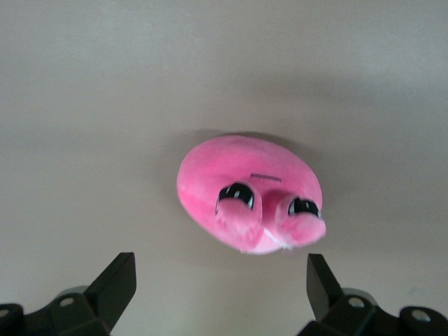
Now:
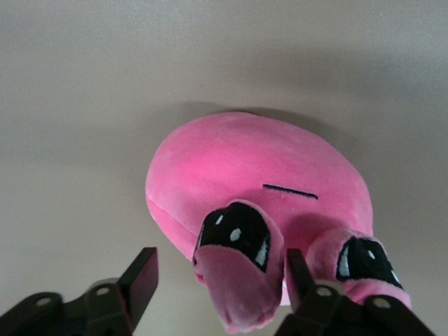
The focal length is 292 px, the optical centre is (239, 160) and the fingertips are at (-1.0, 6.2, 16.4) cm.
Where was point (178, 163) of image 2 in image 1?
[199, 166]
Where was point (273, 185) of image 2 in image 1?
[256, 174]
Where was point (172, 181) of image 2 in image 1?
[197, 176]
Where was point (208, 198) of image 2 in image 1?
[220, 184]
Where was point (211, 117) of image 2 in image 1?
[217, 138]
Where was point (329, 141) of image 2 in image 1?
[292, 151]
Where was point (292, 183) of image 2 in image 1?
[266, 172]
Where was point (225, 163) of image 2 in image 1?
[228, 163]
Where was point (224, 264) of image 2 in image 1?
[232, 206]
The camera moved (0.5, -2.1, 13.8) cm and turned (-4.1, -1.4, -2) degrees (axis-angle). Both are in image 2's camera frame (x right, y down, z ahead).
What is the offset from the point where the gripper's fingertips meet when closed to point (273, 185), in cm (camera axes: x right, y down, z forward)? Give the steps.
Same point in image 1: (256, 174)
Lens distortion: small
Corrected for the turn = (256, 174) rotated by (4.1, 1.4, 2) degrees = (263, 154)
Parallax in y = 154 - 185 = -31 px
Pixels from centre = 154 - 160 = -6 px
Depth = (focal length * move down - pixels from centre * move ahead) / parallax = (292 * (-2.1) - (-6) * 13.8) / (-31) = (-613.2 - (-82.8)) / (-31) = -530.4 / (-31) = 17.1 cm
Right of the camera = (x - centre x) * depth / focal length = (273 - 239) * 17.1 / 292 = 2.0 cm
Down from the camera = (y - centre y) * depth / focal length = (185 - 160) * 17.1 / 292 = 1.5 cm
Offset = (right, down, depth) - fingertips = (2.0, 1.5, 17.1) - (-1.0, 6.2, 16.4) = (3.0, -4.7, 0.7) cm
Between the fingers? no
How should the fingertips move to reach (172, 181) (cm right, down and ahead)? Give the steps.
Same point in image 1: (197, 176)
Lens distortion: small
Corrected for the turn = (197, 176) rotated by (4.1, 1.4, 2) degrees = (204, 154)
Parallax in x = 204 - 172 = 32 px
Pixels from centre = 204 - 239 = -35 px
Depth = (focal length * move right - pixels from centre * move ahead) / parallax = (292 * 0.5 - (-35) * 13.8) / 32 = (146 - (-483)) / 32 = 629 / 32 = 19.7 cm
Right of the camera = (x - centre x) * depth / focal length = (172 - 239) * 19.7 / 292 = -4.5 cm
Down from the camera = (y - centre y) * depth / focal length = (181 - 160) * 19.7 / 292 = 1.4 cm
Offset = (right, down, depth) - fingertips = (-4.5, 1.4, 19.7) - (-1.0, 6.2, 16.4) = (-3.5, -4.8, 3.3) cm
Between the fingers? no
